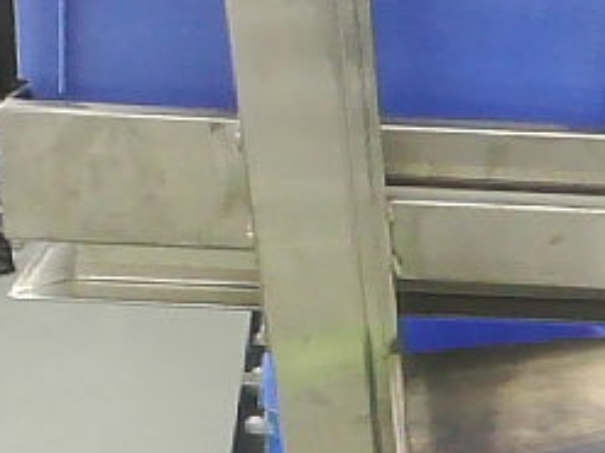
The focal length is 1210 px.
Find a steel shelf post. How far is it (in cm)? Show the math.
Position in the image: (314, 162)
Edge pixels: (254, 206), (383, 190)
Span in pixels = sqrt((383 - 254)^2 + (206 - 190)^2) = 130 px
Real span ≈ 6.0 cm
Distance = focal length * real span / span in pixels = 1210 * 6.0 / 130 = 55.8 cm
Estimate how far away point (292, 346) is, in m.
0.584
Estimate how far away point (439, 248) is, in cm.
57.8
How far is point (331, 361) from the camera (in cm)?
58.7
